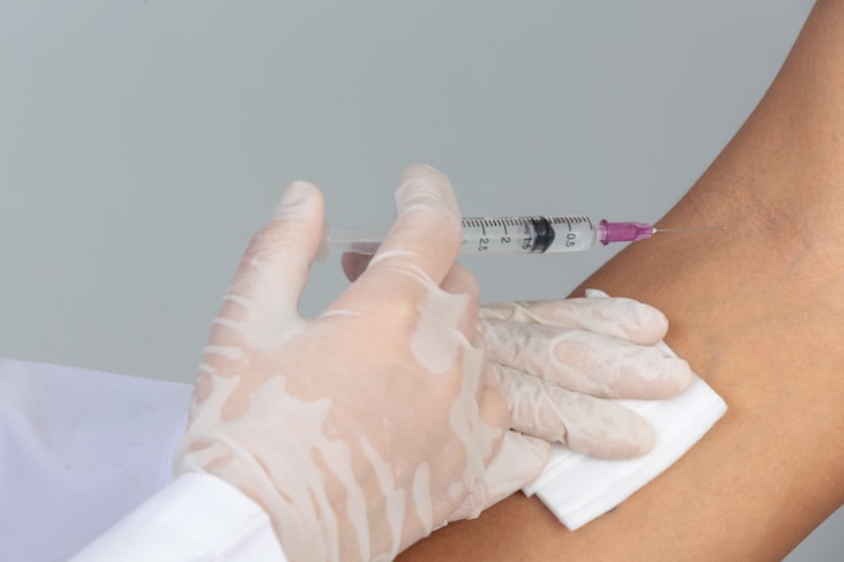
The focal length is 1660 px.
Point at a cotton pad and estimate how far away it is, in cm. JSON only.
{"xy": [623, 479], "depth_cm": 45.5}
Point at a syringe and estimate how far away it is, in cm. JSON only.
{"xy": [515, 235], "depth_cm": 49.3}
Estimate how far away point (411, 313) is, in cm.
41.8
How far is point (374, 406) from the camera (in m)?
0.410
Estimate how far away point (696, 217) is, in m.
0.507
